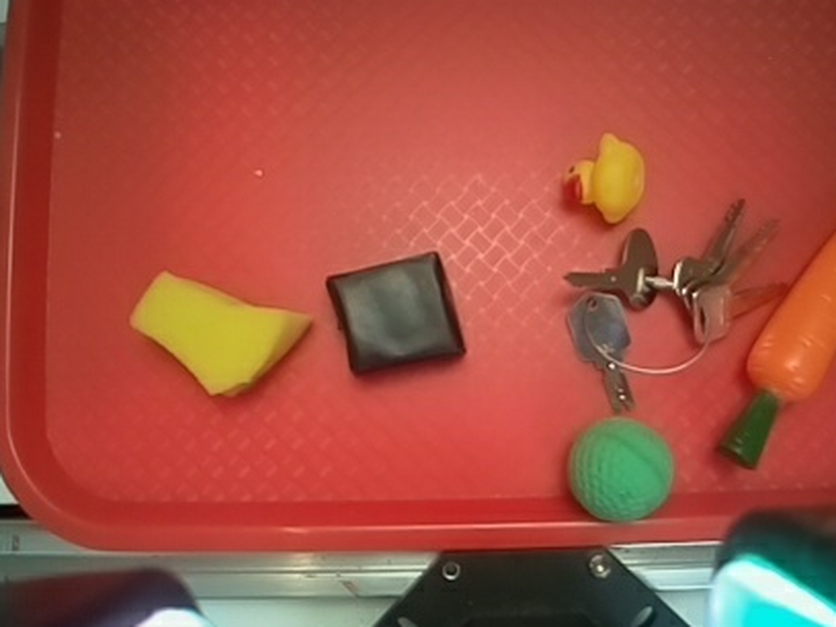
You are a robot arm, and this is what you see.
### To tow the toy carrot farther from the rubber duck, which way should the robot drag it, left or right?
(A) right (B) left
(A) right

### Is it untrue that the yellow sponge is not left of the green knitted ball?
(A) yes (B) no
(A) yes

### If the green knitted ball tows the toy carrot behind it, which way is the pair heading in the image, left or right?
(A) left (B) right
(A) left

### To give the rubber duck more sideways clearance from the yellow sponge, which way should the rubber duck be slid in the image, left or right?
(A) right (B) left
(A) right

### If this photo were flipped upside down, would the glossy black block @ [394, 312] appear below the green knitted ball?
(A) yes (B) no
(A) yes

